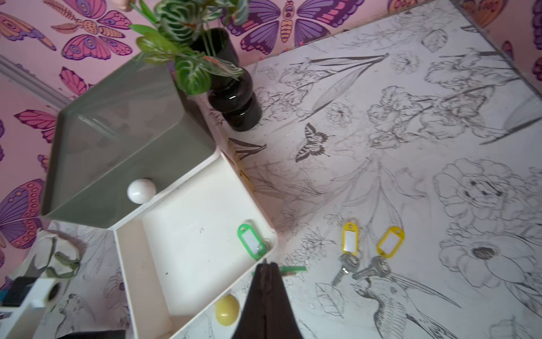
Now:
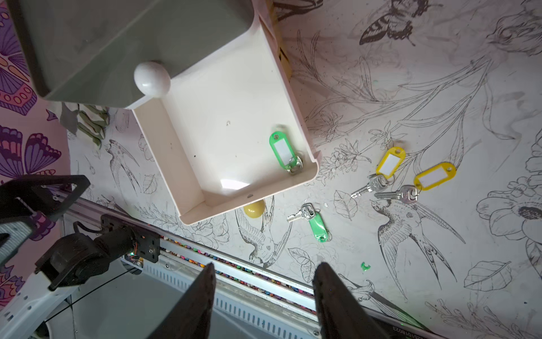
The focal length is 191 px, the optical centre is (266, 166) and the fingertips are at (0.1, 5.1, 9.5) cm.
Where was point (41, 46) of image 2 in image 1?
[62, 180]
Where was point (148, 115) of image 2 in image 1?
[128, 238]
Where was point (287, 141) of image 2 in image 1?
[254, 231]
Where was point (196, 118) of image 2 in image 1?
[172, 233]
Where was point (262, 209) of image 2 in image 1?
[237, 311]
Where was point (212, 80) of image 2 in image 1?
[189, 199]
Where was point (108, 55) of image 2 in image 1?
[112, 176]
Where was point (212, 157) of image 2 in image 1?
[185, 269]
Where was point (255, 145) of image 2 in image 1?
[227, 244]
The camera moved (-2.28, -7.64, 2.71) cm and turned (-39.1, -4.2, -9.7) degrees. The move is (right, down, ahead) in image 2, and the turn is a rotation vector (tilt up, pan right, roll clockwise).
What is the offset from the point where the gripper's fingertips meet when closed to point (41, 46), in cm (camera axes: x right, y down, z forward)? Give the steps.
In image 1: (62, 180)
Lens distortion: small, but non-square pixels can throw off triangulation
Estimated depth: about 16.6 cm
Right of the camera: about -19.7 cm
Down from the camera: about -9.8 cm
From the fingertips = (right, down, depth) - fingertips = (-19.7, -9.8, 16.6) - (0.1, 5.1, 9.5) = (-19.8, -14.9, 7.1) cm
Between the fingers? no
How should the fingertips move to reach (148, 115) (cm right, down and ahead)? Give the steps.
In image 1: (128, 238)
Lens distortion: small, but non-square pixels can throw off triangulation
Estimated depth: about 26.1 cm
Right of the camera: about -16.1 cm
Down from the camera: about -6.5 cm
From the fingertips = (right, down, depth) - fingertips = (-16.1, -6.5, 26.1) - (0.1, 5.1, 9.5) = (-16.2, -11.6, 16.6) cm
Between the fingers? no
